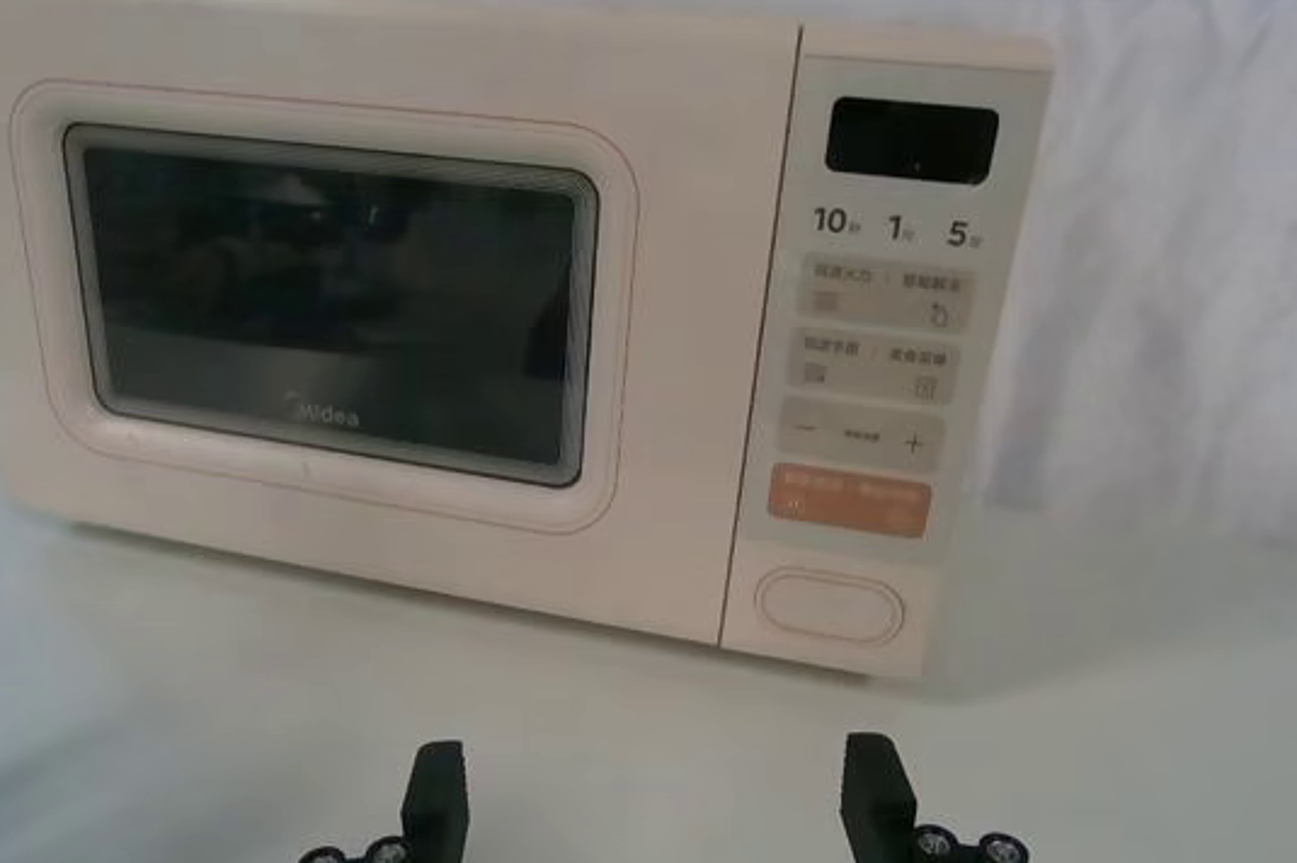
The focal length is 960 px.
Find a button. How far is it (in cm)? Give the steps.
Pixel: (801, 602)
Endpoints: (761, 598), (903, 615)
Size in pixels = sqrt((903 - 761)^2 + (615 - 598)^2) = 143 px
Real size ≈ 5.5 cm
Depth = focal length * real size / size in pixels = 960 * 5.5 / 143 = 36.9 cm
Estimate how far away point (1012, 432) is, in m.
0.64
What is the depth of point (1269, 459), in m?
0.61
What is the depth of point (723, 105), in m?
0.32
